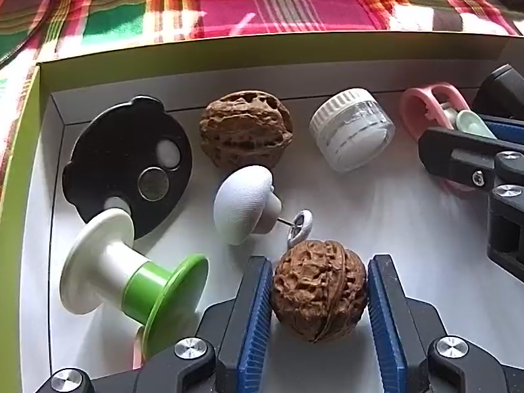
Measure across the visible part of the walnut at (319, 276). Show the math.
Actual span ≈ 2.9 cm
Edges: (319, 240), (319, 341)
Apparent span = 341 - 240 = 101 px
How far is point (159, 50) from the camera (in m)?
0.14
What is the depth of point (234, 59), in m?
0.15
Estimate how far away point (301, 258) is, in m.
0.11
